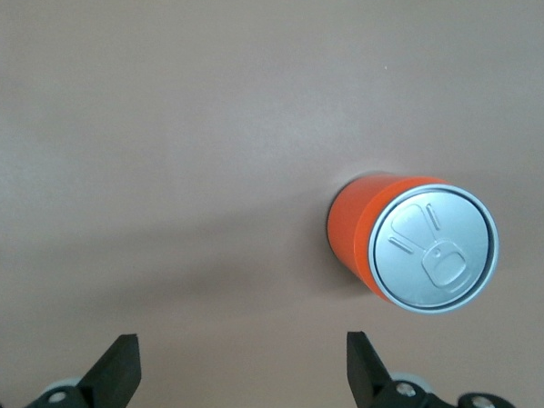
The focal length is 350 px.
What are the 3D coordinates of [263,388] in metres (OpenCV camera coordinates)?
(-0.016, 0.351, 0.659)

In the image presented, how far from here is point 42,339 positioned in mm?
631

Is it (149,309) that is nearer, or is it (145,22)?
(145,22)

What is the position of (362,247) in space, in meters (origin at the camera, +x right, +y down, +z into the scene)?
(0.116, 0.056, 0.452)

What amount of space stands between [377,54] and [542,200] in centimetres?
40.4

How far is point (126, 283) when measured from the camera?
62.8 centimetres

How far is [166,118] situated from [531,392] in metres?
0.86

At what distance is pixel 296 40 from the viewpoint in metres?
0.60

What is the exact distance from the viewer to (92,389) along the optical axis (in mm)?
113

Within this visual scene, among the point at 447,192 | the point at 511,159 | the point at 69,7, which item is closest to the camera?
the point at 447,192

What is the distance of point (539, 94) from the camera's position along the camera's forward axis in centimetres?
62.8

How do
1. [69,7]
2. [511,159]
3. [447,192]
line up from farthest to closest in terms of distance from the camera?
[511,159] → [69,7] → [447,192]

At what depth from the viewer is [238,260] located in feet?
2.08

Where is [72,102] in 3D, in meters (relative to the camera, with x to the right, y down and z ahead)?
(-0.342, -0.174, 0.596)

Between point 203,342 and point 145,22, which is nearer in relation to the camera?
point 145,22

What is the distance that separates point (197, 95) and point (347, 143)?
0.27 m

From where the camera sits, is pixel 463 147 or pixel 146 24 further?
pixel 463 147

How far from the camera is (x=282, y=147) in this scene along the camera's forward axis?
0.62m

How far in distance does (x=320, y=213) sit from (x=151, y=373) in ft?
1.42

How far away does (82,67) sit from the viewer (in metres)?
0.59

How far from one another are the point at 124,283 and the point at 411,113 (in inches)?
23.50

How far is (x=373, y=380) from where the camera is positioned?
0.375 ft

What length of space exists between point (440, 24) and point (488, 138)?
0.712 ft
